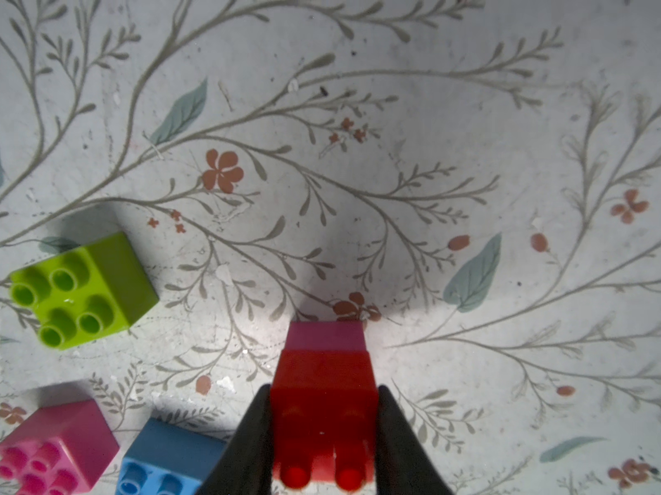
Is the camera more than 10 cm away from the red brick seen at x=323, y=373? no
What distance separates the spot at pixel x=54, y=390 from the camera? (Unit: centimetres) 13.6
Depth to the spot at pixel x=145, y=270, please. (Unit: centimetres) 11.6
Find the real distance, not the image one, between the red brick seen at x=323, y=373 and the spot at pixel x=145, y=270. (Unit: centimetres) 8.6
Looking at this photo, what's the depth of the spot at pixel x=27, y=228? (Unit: centimetres) 11.2
Find the depth of the spot at pixel x=305, y=289. (Unit: centimetres) 11.7
What's the distance from my viewpoint to the spot at pixel x=471, y=24? (Unit: centimetres) 8.9
depth from camera for the spot at pixel x=149, y=334
(Unit: centimetres) 12.6
